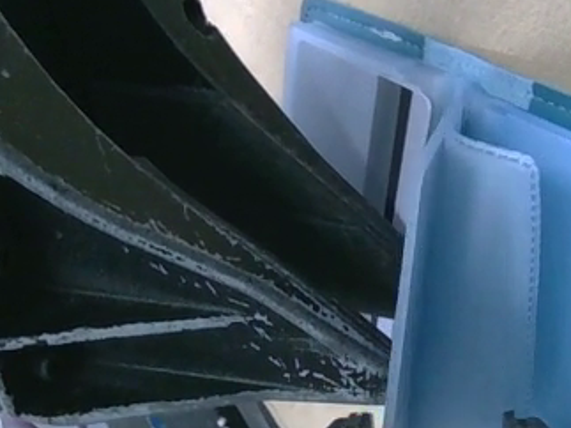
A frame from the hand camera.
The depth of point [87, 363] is 7 inches.
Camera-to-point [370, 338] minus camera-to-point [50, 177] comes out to 1 inch.
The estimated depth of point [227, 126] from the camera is 7 inches.
